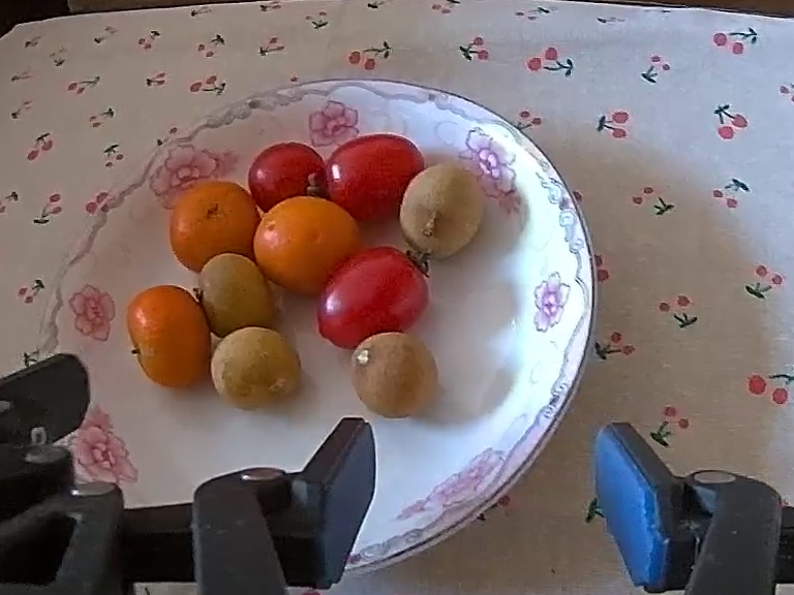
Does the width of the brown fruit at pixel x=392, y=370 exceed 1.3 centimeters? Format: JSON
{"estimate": true}
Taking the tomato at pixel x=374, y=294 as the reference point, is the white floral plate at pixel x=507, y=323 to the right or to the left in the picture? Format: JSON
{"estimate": "right"}
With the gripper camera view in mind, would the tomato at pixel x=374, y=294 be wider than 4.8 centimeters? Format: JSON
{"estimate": false}
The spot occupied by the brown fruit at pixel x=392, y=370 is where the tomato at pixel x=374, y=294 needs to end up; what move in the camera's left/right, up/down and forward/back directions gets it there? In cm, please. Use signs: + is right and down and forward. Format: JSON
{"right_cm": 0.7, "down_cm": 2.2, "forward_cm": -1.2}
